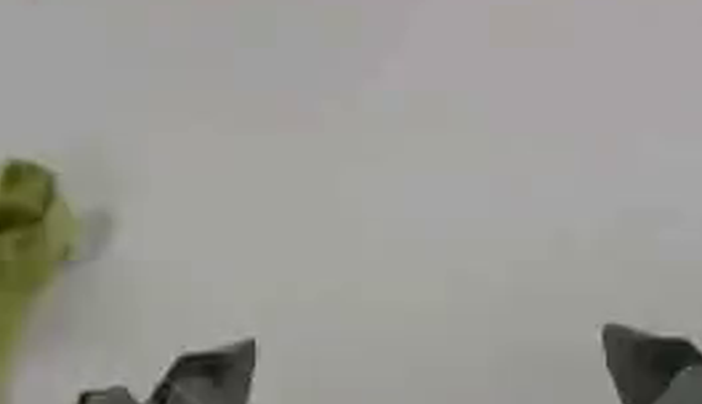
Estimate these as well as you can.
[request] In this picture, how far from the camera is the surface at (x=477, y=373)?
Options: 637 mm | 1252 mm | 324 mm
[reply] 324 mm
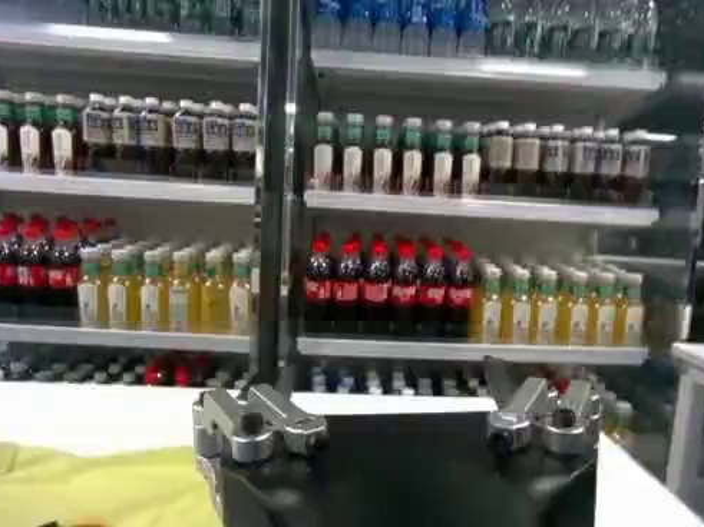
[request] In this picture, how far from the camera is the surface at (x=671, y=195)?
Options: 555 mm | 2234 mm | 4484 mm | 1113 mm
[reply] 1113 mm
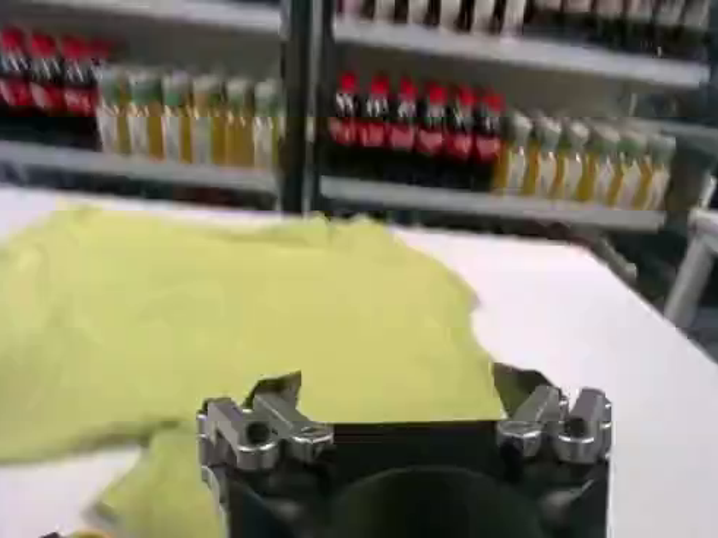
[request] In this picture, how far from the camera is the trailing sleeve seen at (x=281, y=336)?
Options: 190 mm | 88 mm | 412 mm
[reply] 412 mm
